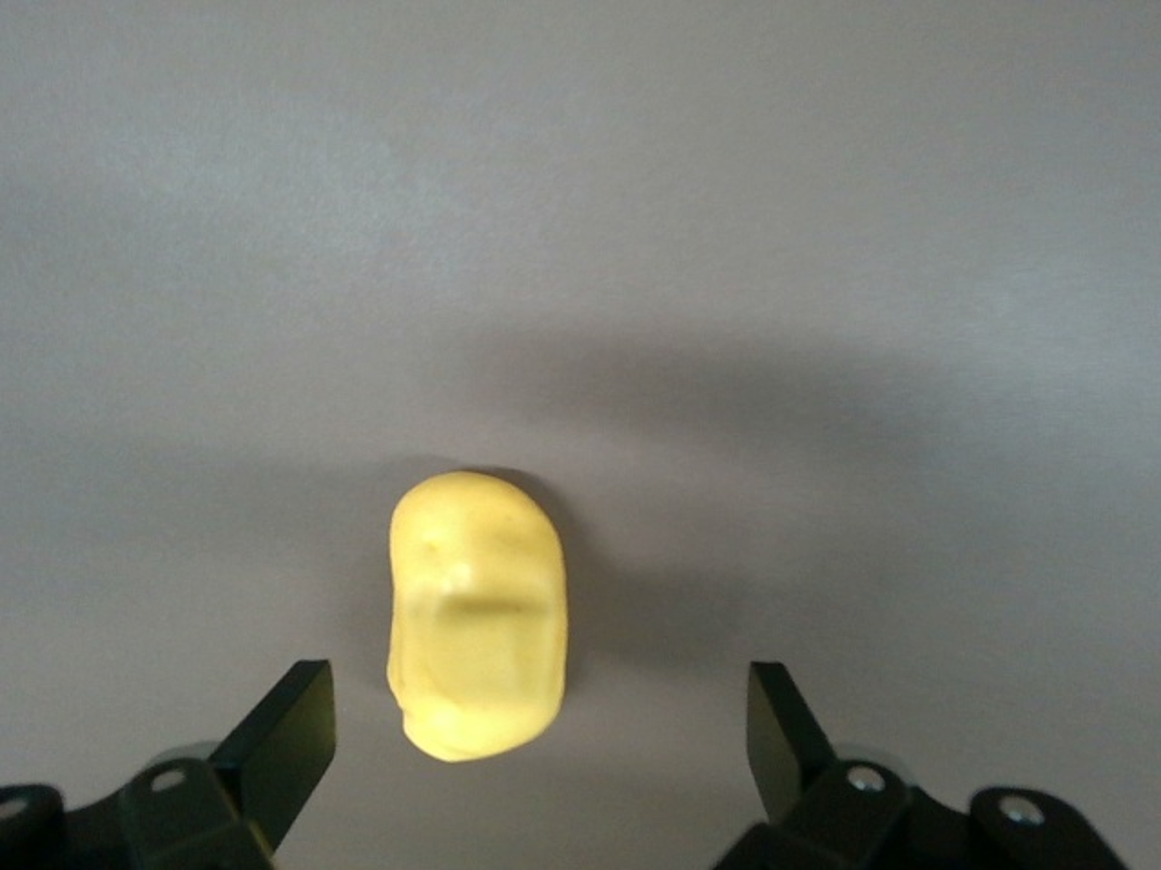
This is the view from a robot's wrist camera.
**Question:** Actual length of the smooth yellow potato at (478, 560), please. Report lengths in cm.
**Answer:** It's about 8.3 cm long.

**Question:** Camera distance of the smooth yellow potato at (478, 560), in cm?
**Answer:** The depth is 19.9 cm.

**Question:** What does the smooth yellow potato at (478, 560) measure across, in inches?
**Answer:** Looks like 2.0 in.

